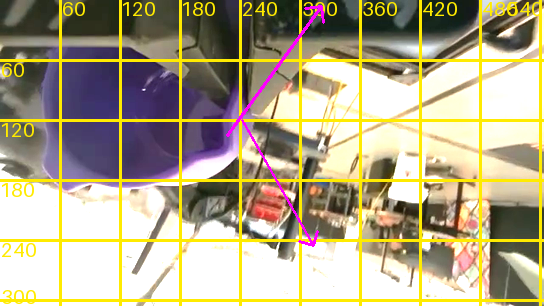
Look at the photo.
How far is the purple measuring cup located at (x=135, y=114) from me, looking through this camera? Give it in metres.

0.13

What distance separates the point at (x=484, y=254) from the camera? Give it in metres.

4.82

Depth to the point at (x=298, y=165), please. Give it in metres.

1.14

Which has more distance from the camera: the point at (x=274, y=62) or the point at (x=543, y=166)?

point at (x=543, y=166)

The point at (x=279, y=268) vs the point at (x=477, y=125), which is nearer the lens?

point at (x=477, y=125)

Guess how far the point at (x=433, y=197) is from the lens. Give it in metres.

4.79

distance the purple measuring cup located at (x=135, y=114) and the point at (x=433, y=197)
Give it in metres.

5.57

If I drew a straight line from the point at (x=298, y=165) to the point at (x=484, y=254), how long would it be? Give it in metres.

5.50

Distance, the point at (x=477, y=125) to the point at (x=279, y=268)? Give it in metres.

3.18

